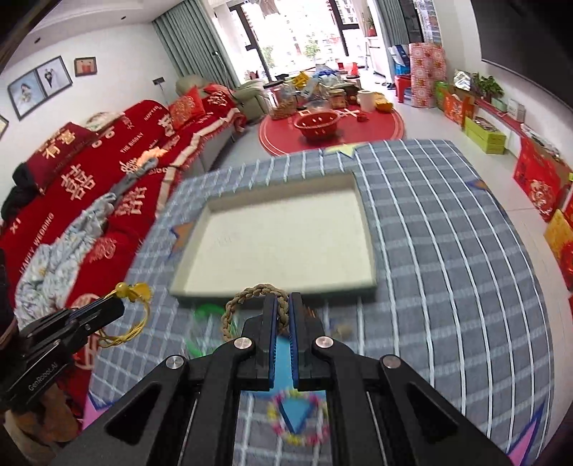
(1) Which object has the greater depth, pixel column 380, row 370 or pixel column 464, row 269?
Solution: pixel column 464, row 269
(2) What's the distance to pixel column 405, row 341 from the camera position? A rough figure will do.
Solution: 19 cm
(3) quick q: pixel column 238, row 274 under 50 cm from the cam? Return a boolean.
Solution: true
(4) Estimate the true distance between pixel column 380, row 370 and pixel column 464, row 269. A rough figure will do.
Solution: 25 cm
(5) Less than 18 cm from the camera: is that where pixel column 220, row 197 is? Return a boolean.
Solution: false
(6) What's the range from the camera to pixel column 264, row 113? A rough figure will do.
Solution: 226 cm
